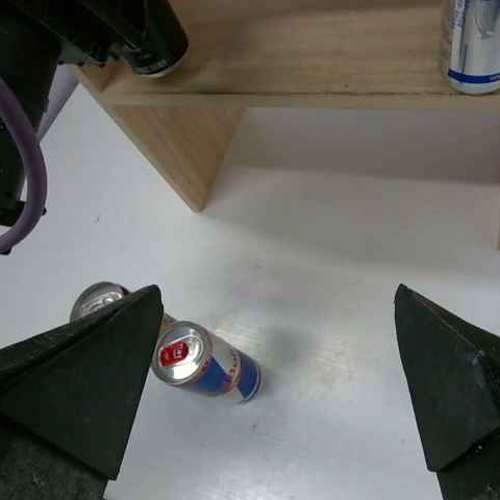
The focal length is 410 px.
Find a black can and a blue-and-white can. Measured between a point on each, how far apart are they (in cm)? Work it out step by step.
Black can: at (165, 46), depth ~ 32.1 cm
Blue-and-white can: at (193, 359), depth ~ 32.2 cm
Offset across the image ~ 24.9 cm
Depth offset = 32.2 - 32.1 = 0.1 cm
Straight-line distance = sqrt(offset across the image**2 + depth offset**2) = sqrt(24.9**2 + 0.1**2) = 24.9 cm
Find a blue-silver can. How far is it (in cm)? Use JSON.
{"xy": [484, 36], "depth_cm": 22.8}
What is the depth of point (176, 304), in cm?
50.4
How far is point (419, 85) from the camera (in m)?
0.28
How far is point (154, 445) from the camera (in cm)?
43.3
